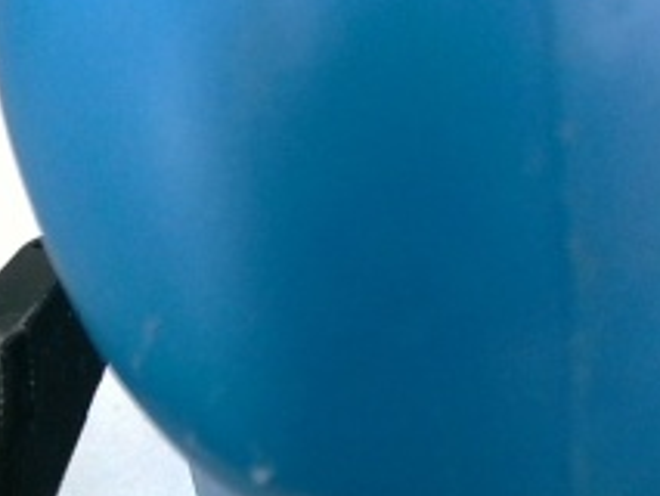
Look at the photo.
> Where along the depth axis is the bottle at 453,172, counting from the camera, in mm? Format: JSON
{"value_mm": 43}
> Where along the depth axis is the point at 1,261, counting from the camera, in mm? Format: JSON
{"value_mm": 222}
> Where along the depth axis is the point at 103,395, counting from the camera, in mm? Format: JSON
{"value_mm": 190}
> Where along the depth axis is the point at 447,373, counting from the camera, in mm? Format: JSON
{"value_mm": 48}
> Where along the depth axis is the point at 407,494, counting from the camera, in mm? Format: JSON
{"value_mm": 51}
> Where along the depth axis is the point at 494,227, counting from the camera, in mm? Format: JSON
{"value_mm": 45}
